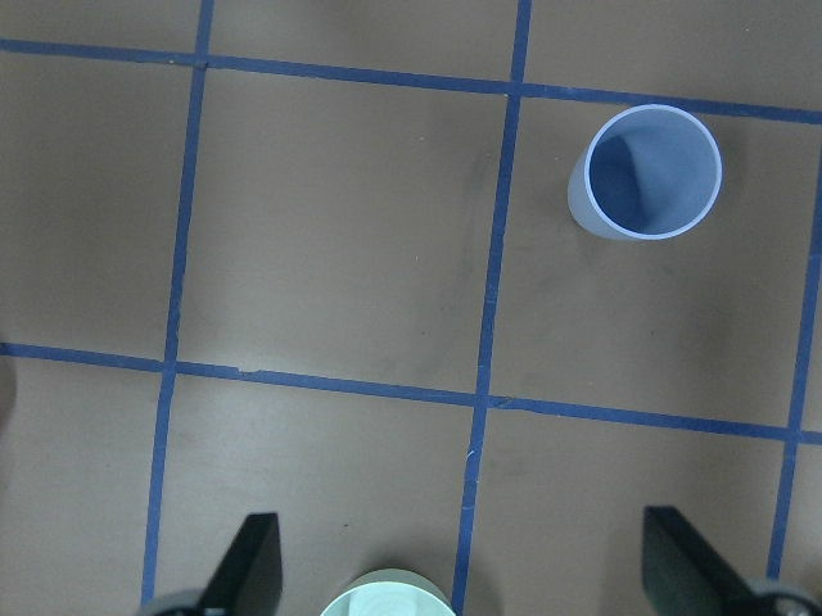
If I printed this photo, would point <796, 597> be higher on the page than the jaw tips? no
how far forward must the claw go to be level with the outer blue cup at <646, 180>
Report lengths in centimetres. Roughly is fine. 28 cm
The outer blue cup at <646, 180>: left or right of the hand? right
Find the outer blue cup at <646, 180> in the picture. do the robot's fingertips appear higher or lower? lower
